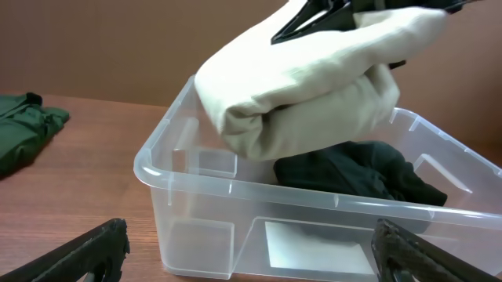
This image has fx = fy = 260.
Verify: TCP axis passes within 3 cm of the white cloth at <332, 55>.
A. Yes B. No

B

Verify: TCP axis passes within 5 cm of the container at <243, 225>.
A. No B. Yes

A

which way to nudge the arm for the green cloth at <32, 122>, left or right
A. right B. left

B

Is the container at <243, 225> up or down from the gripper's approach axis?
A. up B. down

B

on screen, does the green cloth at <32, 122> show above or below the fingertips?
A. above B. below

A

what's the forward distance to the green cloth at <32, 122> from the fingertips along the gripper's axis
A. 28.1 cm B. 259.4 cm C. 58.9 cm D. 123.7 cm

A

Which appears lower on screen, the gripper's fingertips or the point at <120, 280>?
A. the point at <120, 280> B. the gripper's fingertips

A

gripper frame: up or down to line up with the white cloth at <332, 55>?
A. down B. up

B

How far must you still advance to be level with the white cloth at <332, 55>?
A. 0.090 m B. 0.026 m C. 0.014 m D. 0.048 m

A

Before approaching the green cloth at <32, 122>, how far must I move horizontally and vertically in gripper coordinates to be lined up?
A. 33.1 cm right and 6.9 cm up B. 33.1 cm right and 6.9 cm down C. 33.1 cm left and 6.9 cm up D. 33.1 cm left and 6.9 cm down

D

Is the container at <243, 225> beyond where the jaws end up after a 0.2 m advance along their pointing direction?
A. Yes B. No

B

